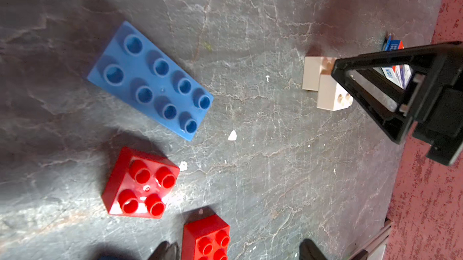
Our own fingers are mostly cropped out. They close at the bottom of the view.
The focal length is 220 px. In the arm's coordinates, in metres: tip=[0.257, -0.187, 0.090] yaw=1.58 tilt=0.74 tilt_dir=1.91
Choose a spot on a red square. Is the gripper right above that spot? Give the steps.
Red square: pixel (142, 179)
Spot straight below the gripper: (172, 191)
Error right in the picture ≈ -0.018 m
Error up in the picture ≈ 0.015 m
Picture right, in the arm's axes = (cos(yaw), sin(yaw)) = (cos(1.58), sin(1.58)) = (-0.009, 1.000)
Picture up, in the arm's axes = (-sin(yaw), cos(yaw)) = (-1.000, -0.009)
Move = error right × picture right + error up × picture up = -0.018 × (-0.009, 1.000) + 0.015 × (-1.000, -0.009) = (-0.015, -0.018) m
Target = tip + move = (0.257, -0.187) + (-0.015, -0.018) = (0.242, -0.205) m
Length of the move = √((-0.015)² + (-0.018)²) = 0.023 m
Lined up (within 0.02 m)? 0.023 ≥ 0.02, so no
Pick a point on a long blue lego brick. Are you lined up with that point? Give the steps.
Long blue lego brick: pixel (133, 71)
Spot straight below the gripper: (172, 191)
Error right in the picture ≈ -0.016 m
Error up in the picture ≈ 0.070 m
Picture right, in the arm's axes = (cos(yaw), sin(yaw)) = (cos(1.58), sin(1.58)) = (-0.009, 1.000)
Picture up, in the arm's axes = (-sin(yaw), cos(yaw)) = (-1.000, -0.009)
Move = error right × picture right + error up × picture up = -0.016 × (-0.009, 1.000) + 0.070 × (-1.000, -0.009) = (-0.070, -0.017) m
Target = tip + move = (0.257, -0.187) + (-0.070, -0.017) = (0.187, -0.204) m
Length of the move = √((-0.070)² + (-0.017)²) = 0.072 m
Lined up (within 0.02 m)? 0.072 ≥ 0.02, so no
